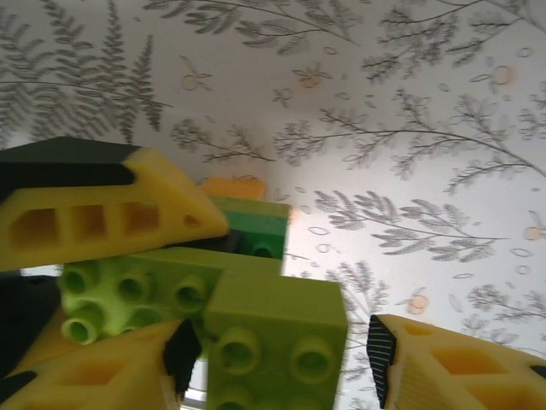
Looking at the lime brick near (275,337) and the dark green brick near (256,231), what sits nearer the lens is the lime brick.
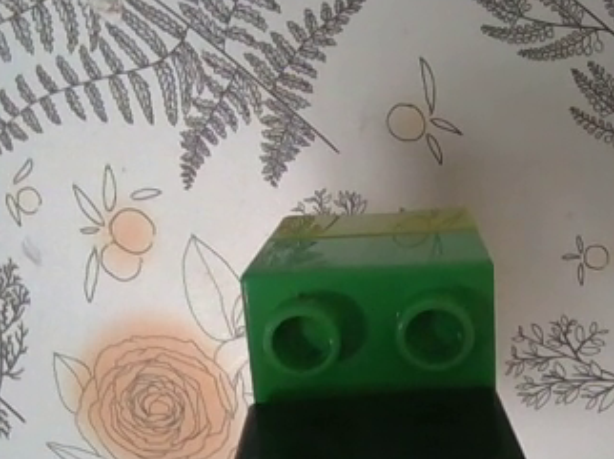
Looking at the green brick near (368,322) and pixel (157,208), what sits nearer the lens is the green brick near (368,322).
